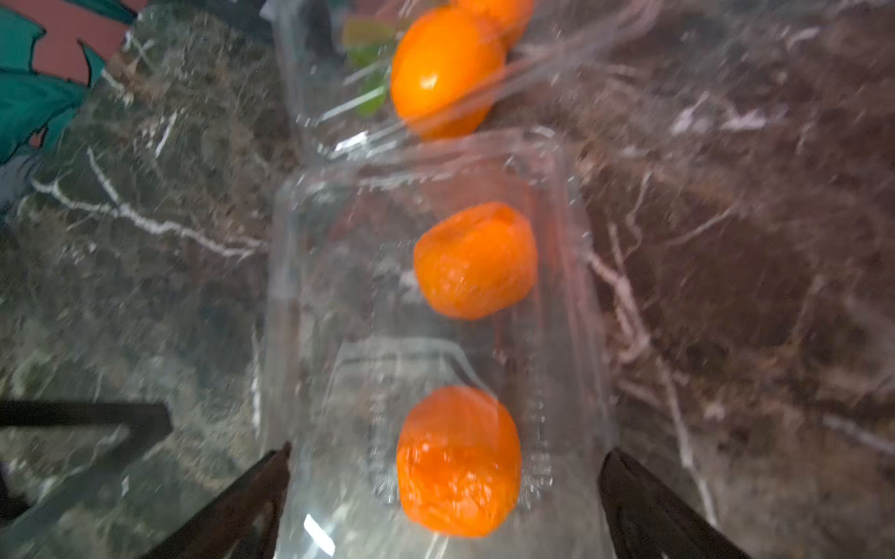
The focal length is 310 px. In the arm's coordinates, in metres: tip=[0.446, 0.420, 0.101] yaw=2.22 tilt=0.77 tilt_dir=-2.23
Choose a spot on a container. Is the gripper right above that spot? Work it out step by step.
Container: pixel (365, 350)
Where the gripper would land: (464, 446)
Offset right in the image ≈ -0.069 m
Offset up in the image ≈ 0.040 m
Image right, in the arm's axes = (cos(yaw), sin(yaw)) = (cos(2.22), sin(2.22)) = (-0.605, 0.797)
Image up, in the arm's axes = (-sin(yaw), cos(yaw)) = (-0.797, -0.605)
Move = offset right × image right + offset up × image up = -0.069 × (-0.605, 0.797) + 0.040 × (-0.797, -0.605) = (0.010, -0.079) m
Target = tip + move = (0.446, 0.420) + (0.010, -0.079) = (0.456, 0.341) m
Distance to move = √(0.010² + (-0.079)²) = 0.080 m
Lined up (within 0.02 m)? 0.080 ≥ 0.02, so no
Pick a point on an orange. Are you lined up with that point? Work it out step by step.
Orange: pixel (449, 55)
Where the gripper would land: (464, 446)
Offset right in the image ≈ -0.001 m
Offset up in the image ≈ 0.158 m
Image right, in the arm's axes = (cos(yaw), sin(yaw)) = (cos(2.22), sin(2.22)) = (-0.605, 0.797)
Image up, in the arm's axes = (-sin(yaw), cos(yaw)) = (-0.797, -0.605)
Move = offset right × image right + offset up × image up = -0.001 × (-0.605, 0.797) + 0.158 × (-0.797, -0.605) = (-0.125, -0.096) m
Target = tip + move = (0.446, 0.420) + (-0.125, -0.096) = (0.321, 0.324) m
Distance to move = √((-0.125)² + (-0.096)²) = 0.158 m
Lined up (within 0.02 m)? 0.158 ≥ 0.02, so no
